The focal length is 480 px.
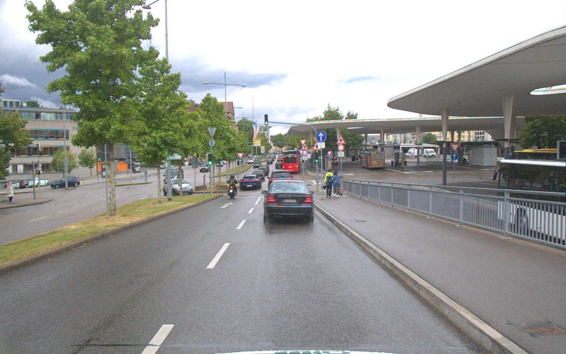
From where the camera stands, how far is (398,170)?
75.3 meters

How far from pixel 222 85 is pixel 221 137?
18234 mm

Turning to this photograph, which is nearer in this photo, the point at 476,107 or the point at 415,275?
the point at 415,275

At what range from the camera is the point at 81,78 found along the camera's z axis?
597 inches

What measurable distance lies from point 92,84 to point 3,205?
28601 mm

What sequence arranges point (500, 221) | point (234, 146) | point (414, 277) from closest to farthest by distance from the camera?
point (414, 277)
point (500, 221)
point (234, 146)

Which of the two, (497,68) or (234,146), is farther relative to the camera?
(234,146)

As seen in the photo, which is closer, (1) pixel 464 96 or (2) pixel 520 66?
(2) pixel 520 66

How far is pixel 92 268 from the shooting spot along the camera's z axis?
25.6 feet

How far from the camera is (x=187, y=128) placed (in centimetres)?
3195

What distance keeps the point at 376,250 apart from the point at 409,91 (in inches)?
1126

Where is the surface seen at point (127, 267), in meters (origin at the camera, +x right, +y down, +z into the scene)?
(-2.68, 1.48, 7.94)

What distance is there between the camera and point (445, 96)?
3325 cm

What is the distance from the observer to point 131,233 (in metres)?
12.5

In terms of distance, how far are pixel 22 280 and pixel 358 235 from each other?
7.04 meters

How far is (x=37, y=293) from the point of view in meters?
6.23

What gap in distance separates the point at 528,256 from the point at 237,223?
31.8 ft

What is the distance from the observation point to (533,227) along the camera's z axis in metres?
9.21

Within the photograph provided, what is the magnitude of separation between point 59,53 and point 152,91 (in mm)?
10523

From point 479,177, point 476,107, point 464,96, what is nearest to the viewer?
point 464,96

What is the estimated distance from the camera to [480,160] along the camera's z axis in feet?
260

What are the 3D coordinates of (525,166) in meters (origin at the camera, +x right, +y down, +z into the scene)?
(10.40, -0.30, 20.81)

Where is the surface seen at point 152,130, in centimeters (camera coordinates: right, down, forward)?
(-711, -221, 2509)
